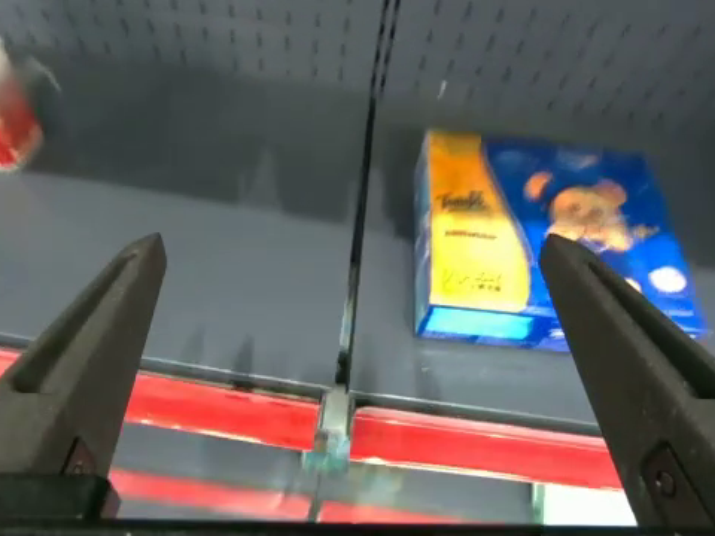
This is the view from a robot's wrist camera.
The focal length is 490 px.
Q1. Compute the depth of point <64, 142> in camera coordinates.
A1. 15.3in

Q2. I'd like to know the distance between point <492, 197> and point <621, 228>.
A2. 3.4in

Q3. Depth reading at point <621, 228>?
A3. 13.2in

